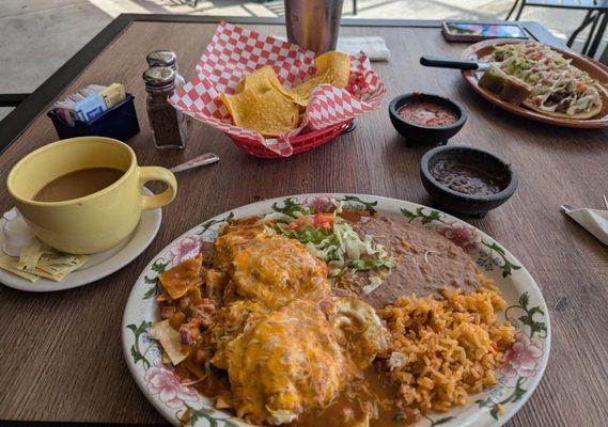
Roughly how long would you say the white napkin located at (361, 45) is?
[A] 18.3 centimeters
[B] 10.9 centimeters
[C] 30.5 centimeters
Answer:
A
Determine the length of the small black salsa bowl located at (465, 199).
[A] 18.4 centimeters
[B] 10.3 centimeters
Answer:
B
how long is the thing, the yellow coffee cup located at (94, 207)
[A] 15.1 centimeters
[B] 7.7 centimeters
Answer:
A
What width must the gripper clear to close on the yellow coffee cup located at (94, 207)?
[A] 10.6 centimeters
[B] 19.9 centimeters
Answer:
A
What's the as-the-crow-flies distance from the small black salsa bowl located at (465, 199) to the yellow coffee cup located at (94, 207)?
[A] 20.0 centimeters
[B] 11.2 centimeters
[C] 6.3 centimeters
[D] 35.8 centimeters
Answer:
D
